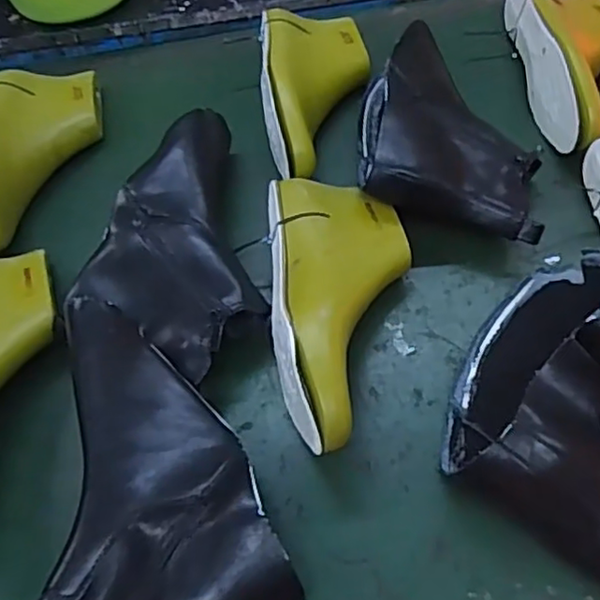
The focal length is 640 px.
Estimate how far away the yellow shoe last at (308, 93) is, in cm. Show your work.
Opposite edges: (306, 17), (306, 178)
Physical size ≈ 16.3 cm
Size in pixels = 178 - 17 = 161 px
Depth = focal length × physical size / size in pixels = 640 × 16.3 / 161 = 64.8 cm
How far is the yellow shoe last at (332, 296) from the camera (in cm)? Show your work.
Opposite edges: (313, 180), (320, 455)
Physical size ≈ 21.8 cm
Size in pixels = √((320 - 313)² + (455 - 180)²) = 275 px
Depth = focal length × physical size / size in pixels = 640 × 21.8 / 275 = 50.7 cm
